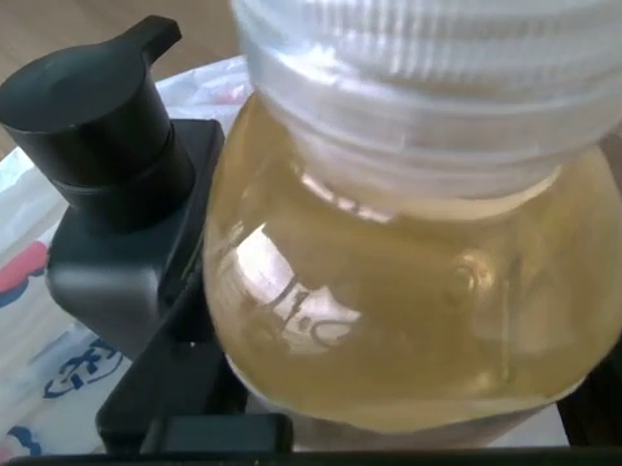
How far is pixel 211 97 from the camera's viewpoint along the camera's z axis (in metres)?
0.19

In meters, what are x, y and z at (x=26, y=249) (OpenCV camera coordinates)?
(-0.124, 0.007, 0.196)

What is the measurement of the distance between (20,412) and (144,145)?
0.488ft

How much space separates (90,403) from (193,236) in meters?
0.12

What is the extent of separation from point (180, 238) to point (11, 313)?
11.9 centimetres

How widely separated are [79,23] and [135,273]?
15.40 inches

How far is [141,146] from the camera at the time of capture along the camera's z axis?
0.10 meters

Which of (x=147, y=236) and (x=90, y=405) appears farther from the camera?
(x=90, y=405)

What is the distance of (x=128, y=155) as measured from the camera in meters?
0.10

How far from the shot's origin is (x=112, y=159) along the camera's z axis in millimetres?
102

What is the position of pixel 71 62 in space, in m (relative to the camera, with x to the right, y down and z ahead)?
(-0.057, -0.041, 0.106)

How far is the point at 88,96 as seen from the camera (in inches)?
3.89

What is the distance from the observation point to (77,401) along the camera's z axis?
194mm

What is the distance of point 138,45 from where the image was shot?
10.9cm

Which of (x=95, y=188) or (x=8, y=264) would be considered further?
(x=8, y=264)

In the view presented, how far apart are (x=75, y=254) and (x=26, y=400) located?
111 mm

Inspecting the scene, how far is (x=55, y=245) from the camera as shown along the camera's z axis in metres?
0.12

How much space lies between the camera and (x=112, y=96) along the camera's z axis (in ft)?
0.32

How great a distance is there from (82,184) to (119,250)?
20 millimetres

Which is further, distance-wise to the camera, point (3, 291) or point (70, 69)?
point (3, 291)

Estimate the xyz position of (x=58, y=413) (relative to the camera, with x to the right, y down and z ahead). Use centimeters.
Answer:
(-10.7, 7.7, 19.1)
